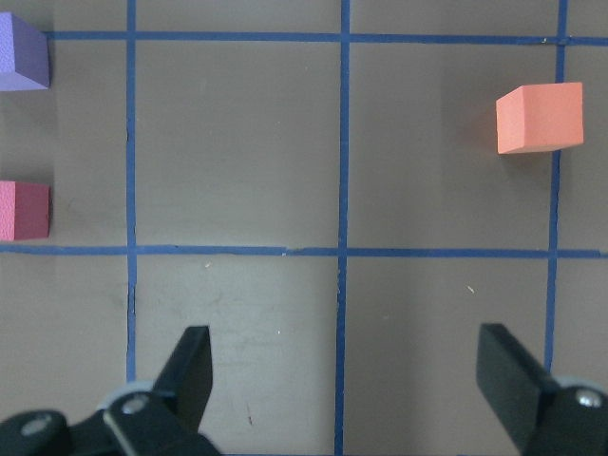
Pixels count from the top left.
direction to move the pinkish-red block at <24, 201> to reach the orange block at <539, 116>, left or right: right
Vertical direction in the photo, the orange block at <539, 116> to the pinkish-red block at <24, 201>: down.
